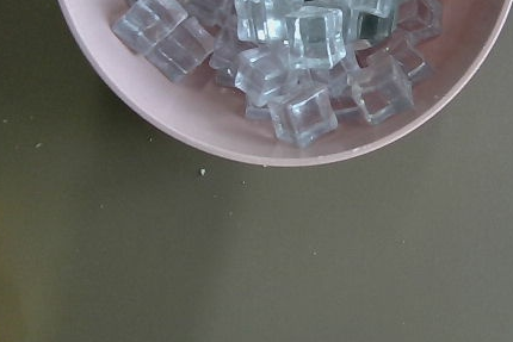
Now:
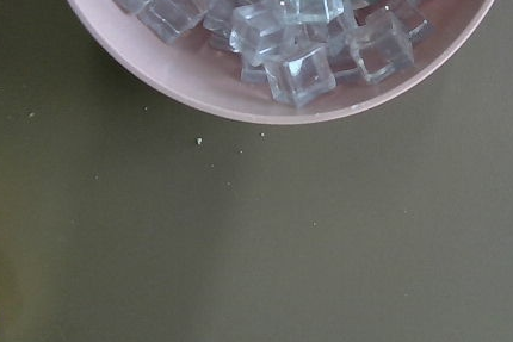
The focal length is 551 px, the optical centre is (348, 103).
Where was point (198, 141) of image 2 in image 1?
[202, 172]
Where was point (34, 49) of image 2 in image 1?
[41, 81]
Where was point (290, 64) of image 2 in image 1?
[294, 107]
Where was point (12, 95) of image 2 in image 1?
[19, 126]
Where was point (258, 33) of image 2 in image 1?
[262, 77]
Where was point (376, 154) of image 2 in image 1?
[375, 185]
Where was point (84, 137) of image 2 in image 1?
[89, 167]
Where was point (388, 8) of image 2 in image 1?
[388, 50]
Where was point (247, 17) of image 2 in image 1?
[252, 60]
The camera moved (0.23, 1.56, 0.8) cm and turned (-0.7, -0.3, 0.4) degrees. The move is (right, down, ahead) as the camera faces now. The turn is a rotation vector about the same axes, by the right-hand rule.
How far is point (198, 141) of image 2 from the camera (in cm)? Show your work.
Same point in image 1: (202, 172)
Lens distortion: small
With the camera's turn undone = (202, 172) rotated by (0.7, 0.3, -0.4) degrees = (206, 166)
Shift in y = 166 - 141 = 25 px
Pixels from centre = 166 - 103 = 63 px
Depth = (focal length * move down - pixels from centre * move ahead) / shift = (551 * 1.56 - 63 * 0.8) / 25 = (859.56 - 50.4) / 25 = 809.16 / 25 = 32.4 cm
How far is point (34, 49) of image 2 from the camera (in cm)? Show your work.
Same point in image 1: (41, 81)
Lens distortion: small
With the camera's turn undone = (41, 81) rotated by (0.7, 0.3, -0.4) degrees = (44, 76)
Shift in y = 76 - 49 = 27 px
Pixels from centre = 76 - 103 = -27 px
Depth = (focal length * move down - pixels from centre * move ahead) / shift = (551 * 1.56 - (-27) * 0.8) / 27 = (859.56 - (-21.6)) / 27 = 881.16 / 27 = 32.6 cm
